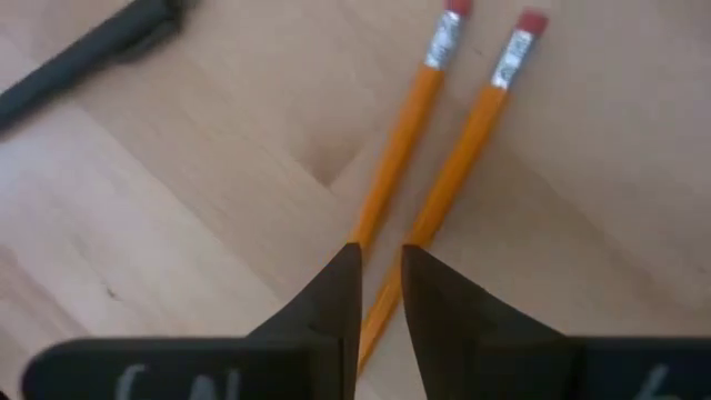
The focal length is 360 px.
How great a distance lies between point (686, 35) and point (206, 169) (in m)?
0.140

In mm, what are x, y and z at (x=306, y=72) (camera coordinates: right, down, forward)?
(-15, -39, 111)

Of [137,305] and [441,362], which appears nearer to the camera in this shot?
[441,362]

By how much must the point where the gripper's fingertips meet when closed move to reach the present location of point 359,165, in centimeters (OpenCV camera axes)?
(-0.9, -3.0, 0.3)

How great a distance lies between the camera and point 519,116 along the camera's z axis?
0.097 m

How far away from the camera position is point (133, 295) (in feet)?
0.508

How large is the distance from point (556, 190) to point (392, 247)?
4.9 cm

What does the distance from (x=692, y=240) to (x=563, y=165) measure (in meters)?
0.037

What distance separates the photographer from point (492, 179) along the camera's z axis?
102mm

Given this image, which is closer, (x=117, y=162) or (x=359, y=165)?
(x=359, y=165)

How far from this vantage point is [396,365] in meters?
0.126

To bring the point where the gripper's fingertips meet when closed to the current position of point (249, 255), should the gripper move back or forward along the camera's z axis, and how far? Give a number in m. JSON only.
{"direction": "forward", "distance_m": 0.023}

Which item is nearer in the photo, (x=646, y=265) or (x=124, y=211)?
(x=646, y=265)

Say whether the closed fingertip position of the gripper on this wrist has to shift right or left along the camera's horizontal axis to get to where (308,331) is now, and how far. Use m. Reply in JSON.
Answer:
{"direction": "left", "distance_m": 0.018}

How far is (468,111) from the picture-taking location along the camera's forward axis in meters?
0.100

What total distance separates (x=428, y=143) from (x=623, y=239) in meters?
0.058

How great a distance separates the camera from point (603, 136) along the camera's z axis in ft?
0.303

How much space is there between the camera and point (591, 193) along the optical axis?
0.096 metres

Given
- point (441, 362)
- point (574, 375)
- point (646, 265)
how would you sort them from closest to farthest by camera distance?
point (574, 375) < point (441, 362) < point (646, 265)

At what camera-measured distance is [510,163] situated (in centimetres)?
10.0

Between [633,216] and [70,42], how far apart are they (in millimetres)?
195

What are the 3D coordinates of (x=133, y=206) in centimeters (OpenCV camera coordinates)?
(-8.8, 0.2, 14.3)

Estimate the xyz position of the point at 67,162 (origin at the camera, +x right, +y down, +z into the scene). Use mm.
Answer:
(-119, -16, 148)

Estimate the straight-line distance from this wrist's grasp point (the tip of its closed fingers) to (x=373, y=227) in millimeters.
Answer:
13

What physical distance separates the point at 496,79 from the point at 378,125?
3.4cm

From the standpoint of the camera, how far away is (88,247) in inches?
6.15

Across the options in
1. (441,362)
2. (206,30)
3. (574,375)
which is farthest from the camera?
(206,30)
